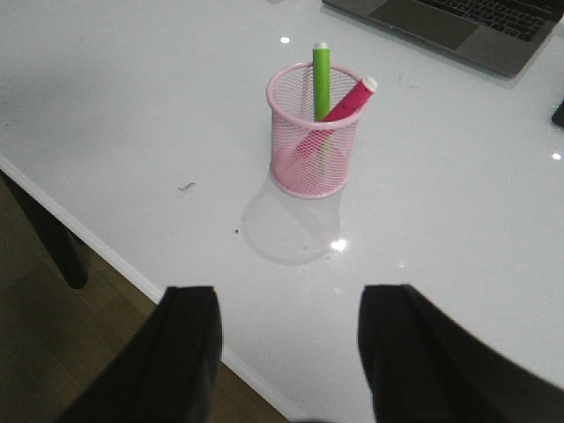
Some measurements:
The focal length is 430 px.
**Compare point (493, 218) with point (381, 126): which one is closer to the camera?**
point (493, 218)

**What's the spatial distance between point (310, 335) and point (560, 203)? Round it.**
about 29 centimetres

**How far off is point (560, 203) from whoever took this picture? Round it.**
about 43 centimetres

